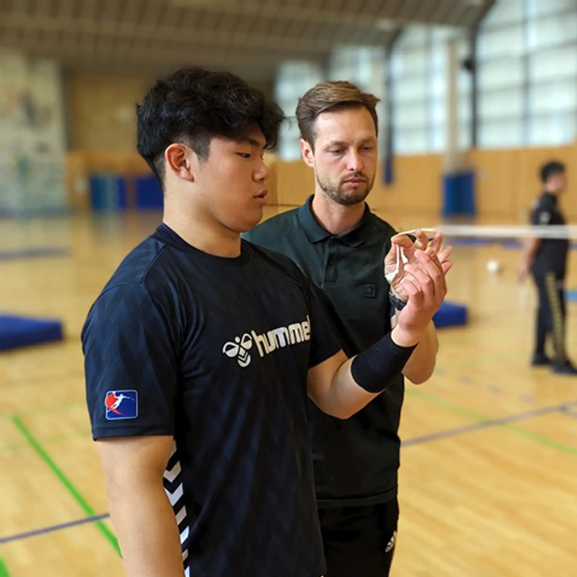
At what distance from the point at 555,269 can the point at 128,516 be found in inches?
202

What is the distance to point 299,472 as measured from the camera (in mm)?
1463

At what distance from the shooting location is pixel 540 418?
4.70 meters

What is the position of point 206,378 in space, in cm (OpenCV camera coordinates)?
(-15, 16, 131)

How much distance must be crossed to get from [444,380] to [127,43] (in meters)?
21.4

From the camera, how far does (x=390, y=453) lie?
2117 millimetres

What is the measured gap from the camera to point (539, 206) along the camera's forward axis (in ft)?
18.9

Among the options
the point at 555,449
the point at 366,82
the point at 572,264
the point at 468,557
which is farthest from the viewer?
the point at 366,82

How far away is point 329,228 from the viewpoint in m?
2.12

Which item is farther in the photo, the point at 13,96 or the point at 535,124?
the point at 13,96

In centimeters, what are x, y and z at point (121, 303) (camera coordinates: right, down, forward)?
(-29, 3, 125)

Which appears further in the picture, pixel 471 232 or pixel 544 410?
pixel 471 232

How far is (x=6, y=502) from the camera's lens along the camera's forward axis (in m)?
3.63

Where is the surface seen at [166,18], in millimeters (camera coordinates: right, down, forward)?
(-3582, -7947, 21250)

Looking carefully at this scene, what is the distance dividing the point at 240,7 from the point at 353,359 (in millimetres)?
19533

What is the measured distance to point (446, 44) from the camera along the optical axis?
71.8 feet

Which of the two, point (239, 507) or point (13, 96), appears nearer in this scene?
point (239, 507)

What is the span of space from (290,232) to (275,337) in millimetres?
792

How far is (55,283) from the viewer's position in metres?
10.5

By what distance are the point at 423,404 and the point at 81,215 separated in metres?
23.5

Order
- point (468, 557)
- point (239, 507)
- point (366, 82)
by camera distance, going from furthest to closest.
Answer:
point (366, 82) → point (468, 557) → point (239, 507)

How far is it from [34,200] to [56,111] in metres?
3.53

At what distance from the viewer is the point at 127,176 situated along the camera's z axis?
2853cm
